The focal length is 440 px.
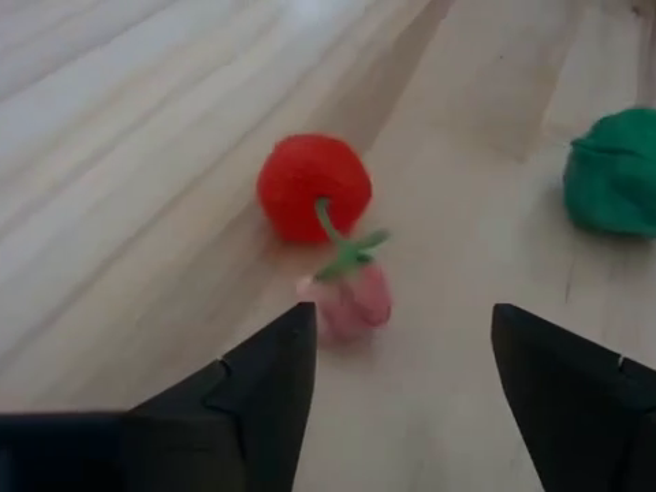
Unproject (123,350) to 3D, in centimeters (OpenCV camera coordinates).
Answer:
(-6.1, 3.2, 13.8)

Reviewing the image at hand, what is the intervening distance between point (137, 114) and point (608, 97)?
242mm

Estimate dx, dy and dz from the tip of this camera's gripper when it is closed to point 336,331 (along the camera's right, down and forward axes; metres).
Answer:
(-0.016, 0.007, 0.030)

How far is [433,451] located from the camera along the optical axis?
126 millimetres

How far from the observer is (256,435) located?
66mm

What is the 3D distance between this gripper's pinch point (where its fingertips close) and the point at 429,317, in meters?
0.045

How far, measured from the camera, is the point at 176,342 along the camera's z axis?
0.141m

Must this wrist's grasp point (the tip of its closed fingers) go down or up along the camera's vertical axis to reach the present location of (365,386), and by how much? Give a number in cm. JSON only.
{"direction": "down", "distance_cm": 2.3}

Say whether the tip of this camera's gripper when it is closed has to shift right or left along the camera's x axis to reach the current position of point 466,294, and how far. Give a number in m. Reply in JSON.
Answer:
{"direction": "right", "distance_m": 0.031}

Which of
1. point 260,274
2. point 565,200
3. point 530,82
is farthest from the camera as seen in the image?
point 530,82

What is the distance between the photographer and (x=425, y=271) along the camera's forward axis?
161 millimetres

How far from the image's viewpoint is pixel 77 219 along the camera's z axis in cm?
16.4

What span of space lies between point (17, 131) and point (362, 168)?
0.465ft

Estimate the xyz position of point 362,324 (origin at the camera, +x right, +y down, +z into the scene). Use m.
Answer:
(0.011, 0.024, 0.134)

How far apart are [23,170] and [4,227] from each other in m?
0.027

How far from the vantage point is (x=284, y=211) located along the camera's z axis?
0.151 metres

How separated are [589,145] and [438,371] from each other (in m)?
0.107

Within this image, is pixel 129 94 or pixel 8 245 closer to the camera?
pixel 8 245

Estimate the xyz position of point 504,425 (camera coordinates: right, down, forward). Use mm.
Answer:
(54, 55, 131)

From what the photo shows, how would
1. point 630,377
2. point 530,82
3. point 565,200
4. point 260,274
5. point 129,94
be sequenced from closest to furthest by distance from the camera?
1. point 630,377
2. point 260,274
3. point 565,200
4. point 129,94
5. point 530,82

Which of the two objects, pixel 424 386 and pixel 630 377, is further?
pixel 424 386

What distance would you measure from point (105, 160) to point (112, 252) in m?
0.045

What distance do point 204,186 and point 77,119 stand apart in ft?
0.216

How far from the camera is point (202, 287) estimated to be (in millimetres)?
152

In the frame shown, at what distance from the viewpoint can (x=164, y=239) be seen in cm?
16.2

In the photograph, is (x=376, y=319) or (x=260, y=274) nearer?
(x=376, y=319)

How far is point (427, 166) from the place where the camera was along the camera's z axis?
192 millimetres
